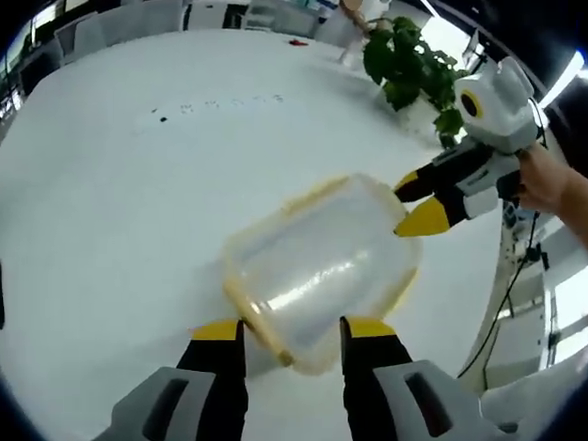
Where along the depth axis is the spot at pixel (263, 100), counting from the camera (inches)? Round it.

Depth: 13 in.

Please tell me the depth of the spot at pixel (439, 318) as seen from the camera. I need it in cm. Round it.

Depth: 24 cm.

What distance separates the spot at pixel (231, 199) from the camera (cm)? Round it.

22 cm.

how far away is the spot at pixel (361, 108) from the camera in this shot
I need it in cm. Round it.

Roughly 45 cm.

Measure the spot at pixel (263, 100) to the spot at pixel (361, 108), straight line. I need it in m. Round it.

I'd say 0.26 m.

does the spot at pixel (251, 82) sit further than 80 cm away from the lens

nope

